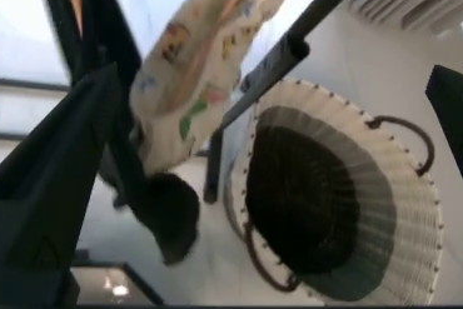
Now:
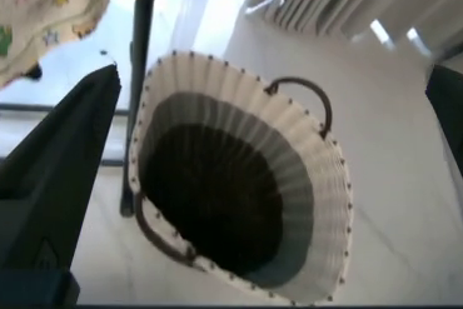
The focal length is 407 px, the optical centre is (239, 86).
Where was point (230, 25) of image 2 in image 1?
hidden
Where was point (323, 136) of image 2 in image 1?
[419, 174]
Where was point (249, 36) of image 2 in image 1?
[331, 25]
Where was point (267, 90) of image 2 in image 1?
[368, 123]
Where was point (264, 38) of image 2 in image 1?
[347, 28]
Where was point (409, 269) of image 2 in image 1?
out of view
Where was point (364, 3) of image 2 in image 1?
[462, 5]
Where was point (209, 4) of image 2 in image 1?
out of view
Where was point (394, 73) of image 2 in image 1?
out of view
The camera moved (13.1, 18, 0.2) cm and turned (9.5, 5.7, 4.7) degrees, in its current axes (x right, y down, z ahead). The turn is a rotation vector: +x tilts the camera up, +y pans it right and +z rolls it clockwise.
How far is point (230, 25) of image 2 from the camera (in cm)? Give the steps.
Same point in image 1: hidden, so can't triangulate
Estimated depth: about 134.8 cm
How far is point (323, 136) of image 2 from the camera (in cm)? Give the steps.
Same point in image 1: (419, 174)
Lens distortion: small
With the camera's turn undone = (419, 174) rotated by (-9.5, -5.7, -4.7) degrees = (389, 229)
Disparity in y = 229 - 136 = 93 px
Pixels from centre = 229 - 86 = 143 px
Depth = (focal length * move down - pixels from centre * move ahead) / disparity = (407 * 18 - 143 * 0.2) / 93 = (7326 - 28.6) / 93 = 7297.4 / 93 = 78.5 cm
